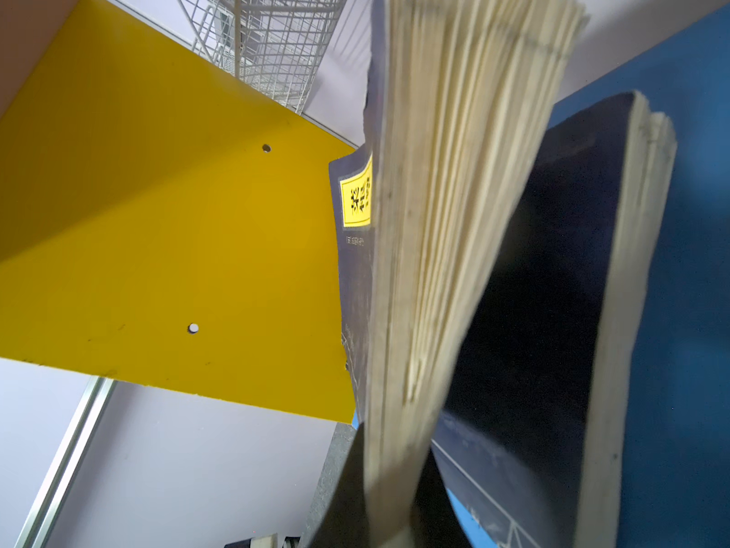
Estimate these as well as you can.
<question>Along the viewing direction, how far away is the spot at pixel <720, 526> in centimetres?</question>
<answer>6.8</answer>
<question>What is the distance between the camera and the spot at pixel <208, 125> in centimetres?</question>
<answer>22.1</answer>
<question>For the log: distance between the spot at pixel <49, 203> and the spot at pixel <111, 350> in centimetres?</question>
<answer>8.5</answer>
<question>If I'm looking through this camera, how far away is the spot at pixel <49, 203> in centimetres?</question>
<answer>18.6</answer>
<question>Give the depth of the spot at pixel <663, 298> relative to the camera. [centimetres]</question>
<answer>8.8</answer>
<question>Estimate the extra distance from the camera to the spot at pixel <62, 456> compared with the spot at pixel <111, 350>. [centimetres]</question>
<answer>30.1</answer>
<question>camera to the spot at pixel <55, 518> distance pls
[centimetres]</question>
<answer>50.5</answer>
